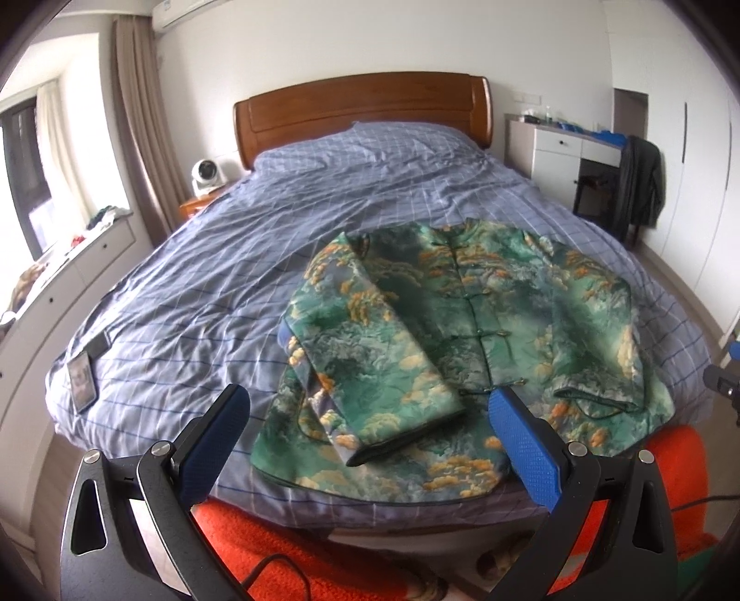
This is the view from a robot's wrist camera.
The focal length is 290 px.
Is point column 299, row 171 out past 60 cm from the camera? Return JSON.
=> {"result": true}
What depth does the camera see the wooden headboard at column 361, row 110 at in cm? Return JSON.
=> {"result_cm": 151.6}
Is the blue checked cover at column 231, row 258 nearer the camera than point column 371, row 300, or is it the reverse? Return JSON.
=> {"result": "point column 371, row 300"}
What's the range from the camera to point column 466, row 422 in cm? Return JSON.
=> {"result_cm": 26.9}
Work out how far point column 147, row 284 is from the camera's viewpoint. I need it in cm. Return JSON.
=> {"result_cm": 60.6}
